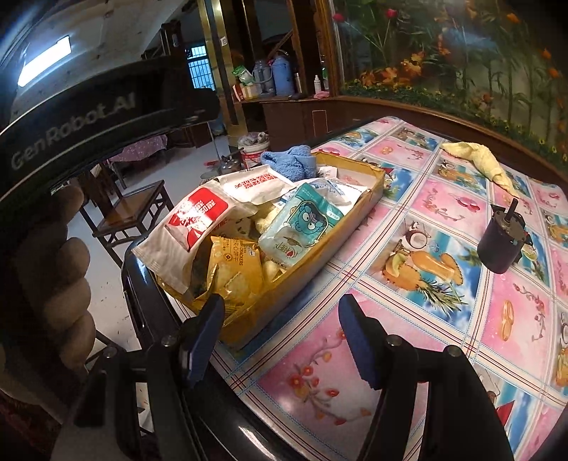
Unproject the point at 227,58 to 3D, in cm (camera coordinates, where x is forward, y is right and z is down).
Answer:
(150.6, -51.9, -174.9)

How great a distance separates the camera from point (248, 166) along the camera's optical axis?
6.632 ft

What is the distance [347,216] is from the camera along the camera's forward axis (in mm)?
206

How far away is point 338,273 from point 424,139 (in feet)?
1.763

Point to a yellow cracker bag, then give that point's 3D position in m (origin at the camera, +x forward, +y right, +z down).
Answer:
(234,273), at (0.182, -0.040, 0.028)

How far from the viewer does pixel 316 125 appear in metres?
1.431

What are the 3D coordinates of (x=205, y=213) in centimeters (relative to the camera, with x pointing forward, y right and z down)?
(20.1, -7.4, -2.6)

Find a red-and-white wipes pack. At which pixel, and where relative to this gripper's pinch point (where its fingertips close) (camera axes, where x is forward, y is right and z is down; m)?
(199, 216), offset (0.071, -0.080, -0.059)

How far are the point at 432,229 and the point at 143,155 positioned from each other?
3757mm

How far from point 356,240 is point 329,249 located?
55 mm

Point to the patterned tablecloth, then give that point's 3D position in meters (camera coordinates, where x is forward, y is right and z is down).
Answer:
(444, 284), at (0.180, 0.170, 0.046)

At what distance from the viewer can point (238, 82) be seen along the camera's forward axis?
1640 mm

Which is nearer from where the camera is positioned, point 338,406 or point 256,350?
point 338,406

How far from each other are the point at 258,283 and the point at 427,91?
145.1 centimetres

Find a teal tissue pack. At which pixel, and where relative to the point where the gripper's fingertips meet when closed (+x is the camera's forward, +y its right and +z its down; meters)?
(302, 223), offset (0.068, 0.018, -0.052)

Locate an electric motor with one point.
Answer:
(501, 245)

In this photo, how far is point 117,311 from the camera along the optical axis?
111.0 cm

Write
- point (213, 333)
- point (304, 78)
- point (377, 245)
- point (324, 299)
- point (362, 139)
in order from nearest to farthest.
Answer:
1. point (213, 333)
2. point (324, 299)
3. point (377, 245)
4. point (362, 139)
5. point (304, 78)

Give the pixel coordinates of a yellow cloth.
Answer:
(479,161)

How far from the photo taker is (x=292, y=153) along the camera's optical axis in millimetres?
273

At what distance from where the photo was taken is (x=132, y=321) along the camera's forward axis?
22.0 cm

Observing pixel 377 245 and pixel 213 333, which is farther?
pixel 377 245

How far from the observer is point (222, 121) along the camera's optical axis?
3.484m
